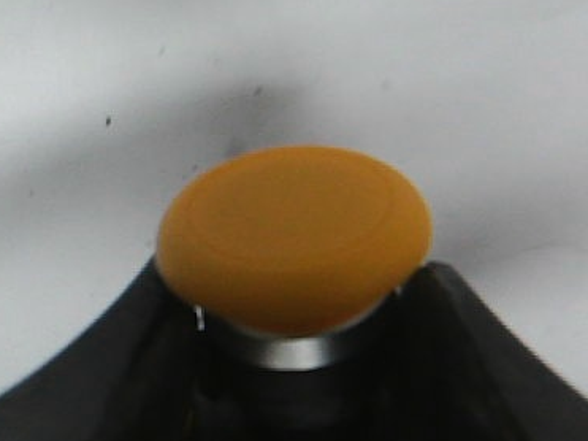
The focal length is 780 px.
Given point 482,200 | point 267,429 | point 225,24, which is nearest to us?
point 267,429

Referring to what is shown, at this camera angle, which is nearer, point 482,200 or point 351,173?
point 351,173

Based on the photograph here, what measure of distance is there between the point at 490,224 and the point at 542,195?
1.4 cm

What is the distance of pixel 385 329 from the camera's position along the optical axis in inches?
4.40

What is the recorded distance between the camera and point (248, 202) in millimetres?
114

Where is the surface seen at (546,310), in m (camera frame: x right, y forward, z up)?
(0.064, 0.199, -0.022)

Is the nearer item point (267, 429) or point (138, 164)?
point (267, 429)

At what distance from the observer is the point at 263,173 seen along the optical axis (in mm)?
120

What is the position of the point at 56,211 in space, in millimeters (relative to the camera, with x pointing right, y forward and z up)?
(-53, 176, 2)

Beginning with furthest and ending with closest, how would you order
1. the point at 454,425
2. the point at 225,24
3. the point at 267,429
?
1. the point at 225,24
2. the point at 267,429
3. the point at 454,425

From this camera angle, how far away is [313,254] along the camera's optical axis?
0.340ft

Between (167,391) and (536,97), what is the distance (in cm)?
11.8

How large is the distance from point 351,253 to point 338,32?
0.079 meters

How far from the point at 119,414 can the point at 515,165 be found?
0.130 meters

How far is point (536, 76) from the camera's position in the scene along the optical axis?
6.97 inches

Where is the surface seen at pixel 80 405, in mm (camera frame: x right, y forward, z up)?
(-21, 80, -18)

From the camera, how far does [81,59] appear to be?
0.540ft

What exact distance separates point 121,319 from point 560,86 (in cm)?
12.3

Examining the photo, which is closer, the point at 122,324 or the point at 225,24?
the point at 122,324

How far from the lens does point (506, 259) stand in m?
0.193

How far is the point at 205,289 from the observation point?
0.343 feet

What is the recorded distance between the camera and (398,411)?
0.379ft

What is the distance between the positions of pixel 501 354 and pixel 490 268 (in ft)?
0.344
